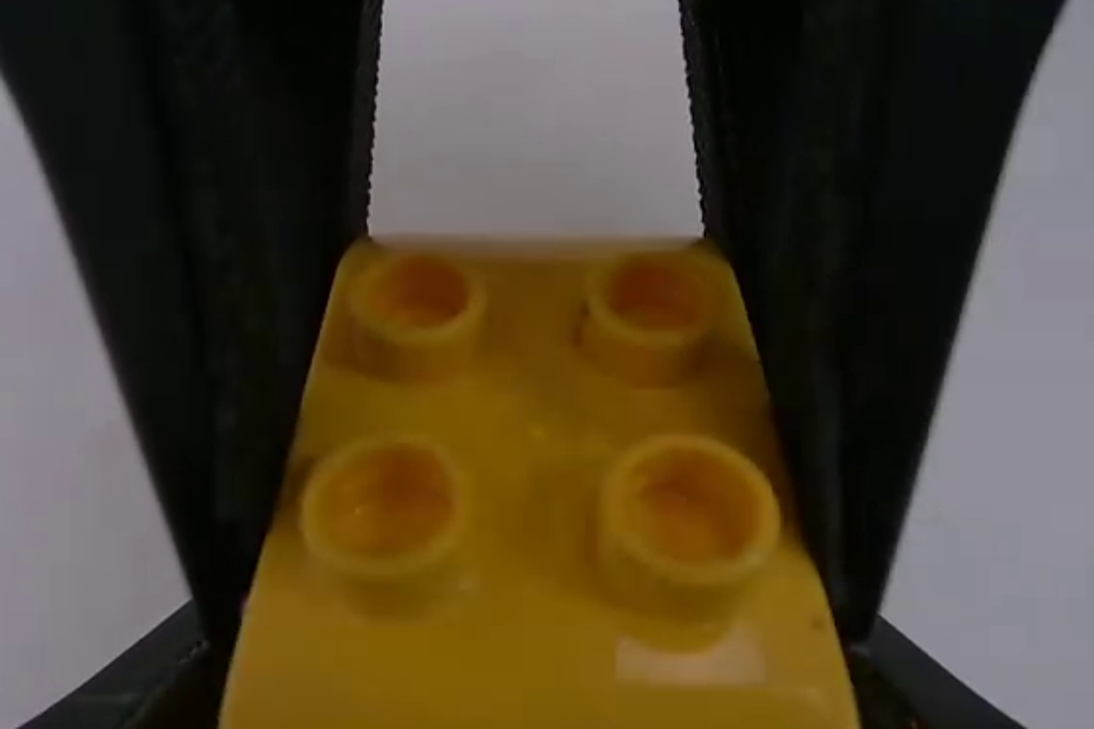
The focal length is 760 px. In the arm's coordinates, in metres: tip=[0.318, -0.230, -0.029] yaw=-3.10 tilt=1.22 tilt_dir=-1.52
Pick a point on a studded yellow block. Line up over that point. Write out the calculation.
Studded yellow block: pixel (531, 433)
Where the gripper would land: (511, 597)
Offset right in the picture ≈ 0.003 m
Offset up in the picture ≈ -0.011 m (measured parallel to the ground, though from here the point appears above the landing spot)
Picture right, in the arm's axes = (cos(yaw), sin(yaw)) = (cos(-3.10), sin(-3.10)) = (-0.999, -0.042)
Picture up, in the arm's axes = (-sin(yaw), cos(yaw)) = (0.042, -0.999)
Move = offset right * picture right + offset up * picture up = 0.003 * (-0.999, -0.042) + (-0.011) * (0.042, -0.999) = (-0.003, 0.011) m
New position = tip + move = (0.318, -0.230) + (-0.003, 0.011) = (0.315, -0.219) m
Distance to move = sqrt((-0.003)^2 + 0.011^2) = 0.011 m
Lined up before moving (within 0.02 m)? 0.011 < 0.02, so yes
